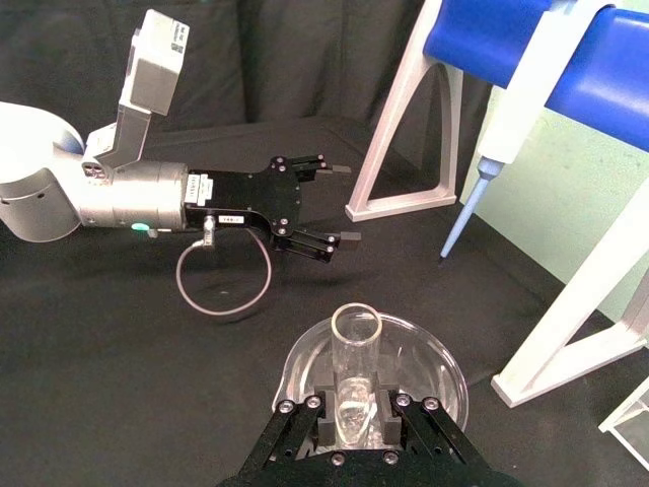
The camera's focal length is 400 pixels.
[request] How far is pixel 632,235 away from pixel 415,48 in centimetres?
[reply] About 28.4 cm.
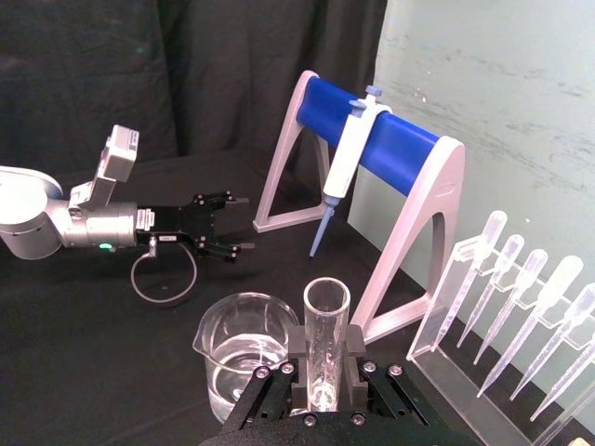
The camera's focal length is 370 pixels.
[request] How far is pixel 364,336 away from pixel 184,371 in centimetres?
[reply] About 23.0 cm.
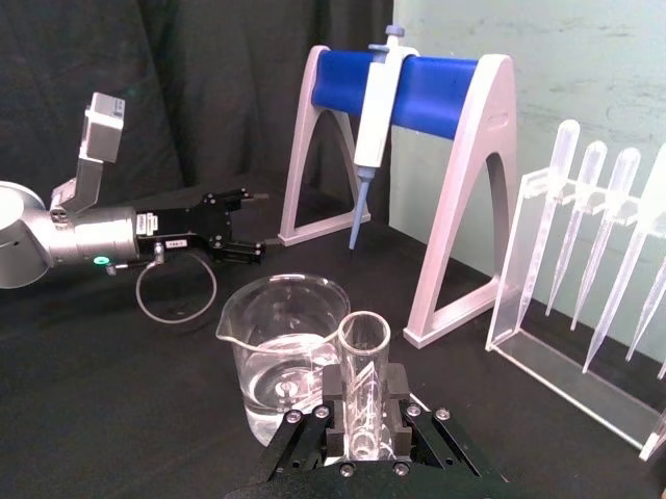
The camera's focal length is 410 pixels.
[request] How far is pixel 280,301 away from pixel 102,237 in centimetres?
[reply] About 20.1 cm.
